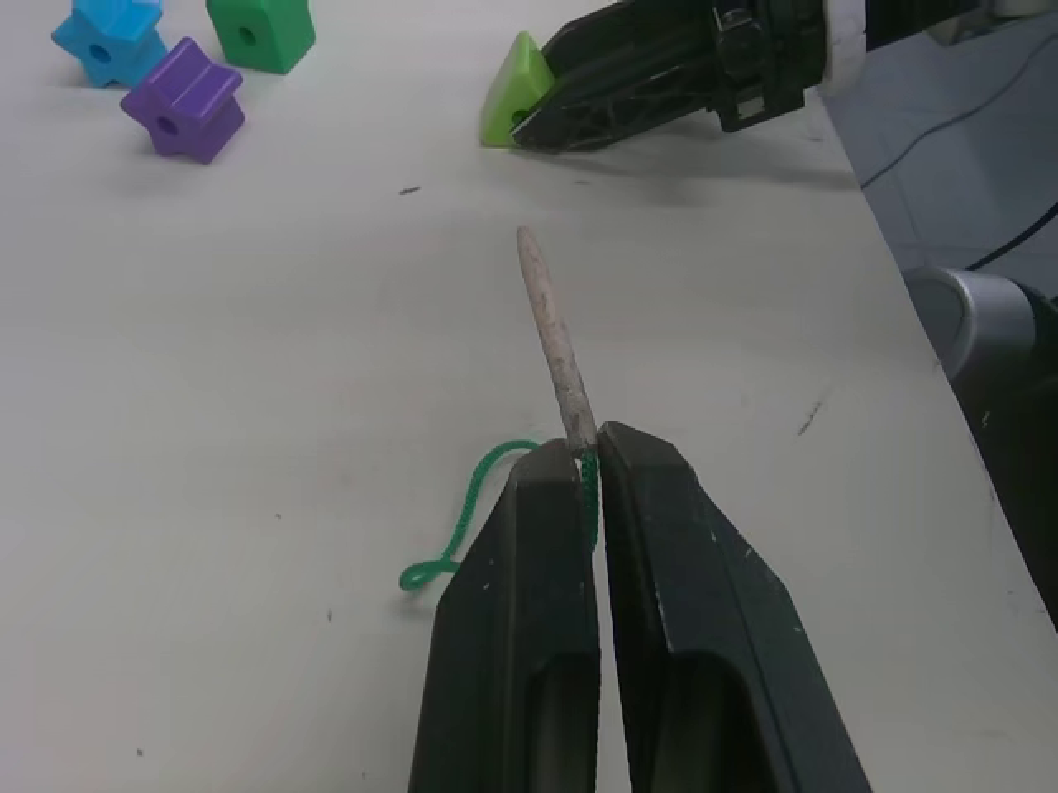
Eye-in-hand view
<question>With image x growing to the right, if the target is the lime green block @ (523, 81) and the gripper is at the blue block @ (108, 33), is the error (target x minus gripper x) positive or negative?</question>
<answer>positive</answer>
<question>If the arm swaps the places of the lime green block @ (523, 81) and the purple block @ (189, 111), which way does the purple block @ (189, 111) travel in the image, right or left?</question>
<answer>right</answer>
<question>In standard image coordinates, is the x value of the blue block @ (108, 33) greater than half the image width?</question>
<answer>no</answer>
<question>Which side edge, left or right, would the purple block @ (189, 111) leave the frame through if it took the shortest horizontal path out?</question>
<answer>left</answer>
